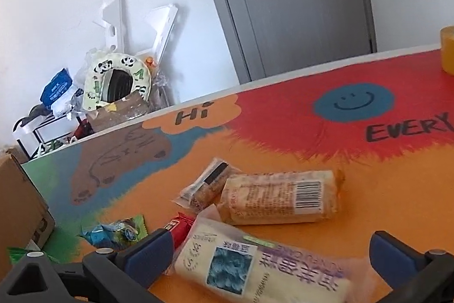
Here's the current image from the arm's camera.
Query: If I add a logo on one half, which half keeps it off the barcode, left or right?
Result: left
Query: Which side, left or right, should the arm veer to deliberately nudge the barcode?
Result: right
